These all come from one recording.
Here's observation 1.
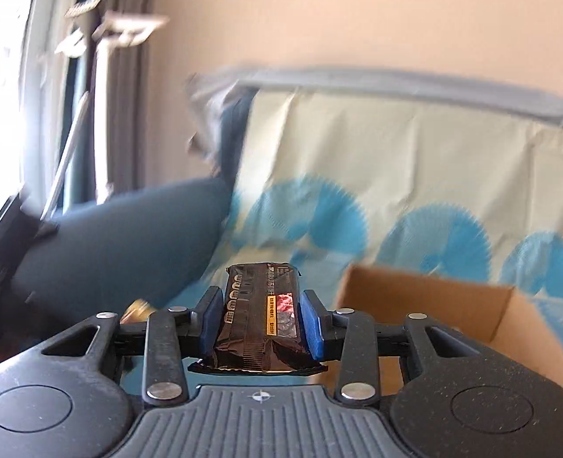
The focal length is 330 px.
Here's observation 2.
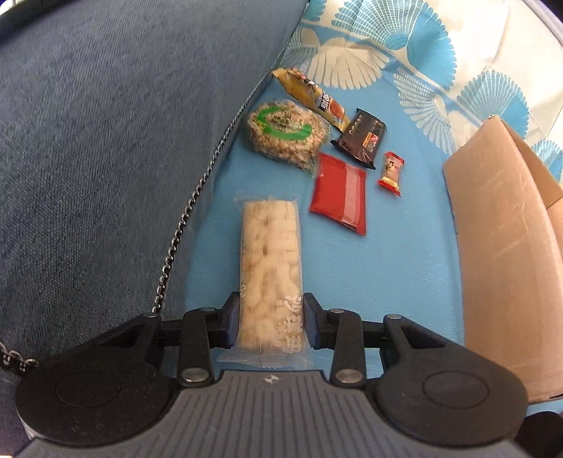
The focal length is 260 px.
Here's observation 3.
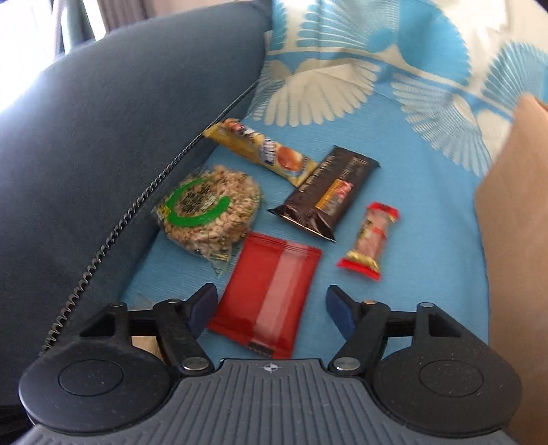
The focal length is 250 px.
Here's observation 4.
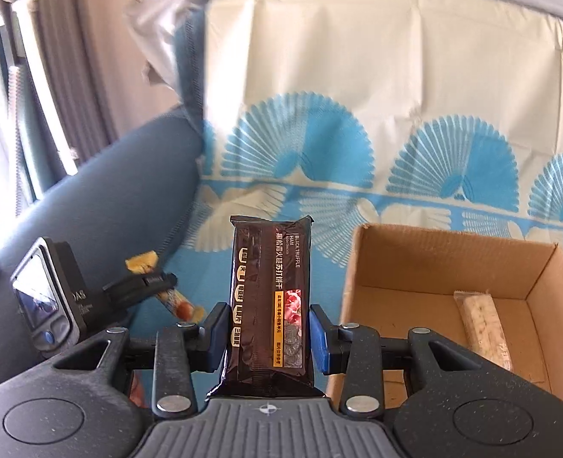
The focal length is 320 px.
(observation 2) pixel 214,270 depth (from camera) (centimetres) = 18.8
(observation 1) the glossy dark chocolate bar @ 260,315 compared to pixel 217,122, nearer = glossy dark chocolate bar @ 260,315
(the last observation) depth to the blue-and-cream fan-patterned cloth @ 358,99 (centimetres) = 51.2
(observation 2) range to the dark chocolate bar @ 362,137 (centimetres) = 28.0
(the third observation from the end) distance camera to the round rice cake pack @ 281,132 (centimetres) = 23.9
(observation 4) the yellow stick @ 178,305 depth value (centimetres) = 35.4
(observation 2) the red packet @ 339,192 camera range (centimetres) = 23.9
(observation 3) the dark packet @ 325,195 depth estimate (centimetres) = 19.8
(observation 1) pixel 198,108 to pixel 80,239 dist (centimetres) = 59.5
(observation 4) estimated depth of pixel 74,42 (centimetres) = 67.0
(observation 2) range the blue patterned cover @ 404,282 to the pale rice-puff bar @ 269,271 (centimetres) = 14.5
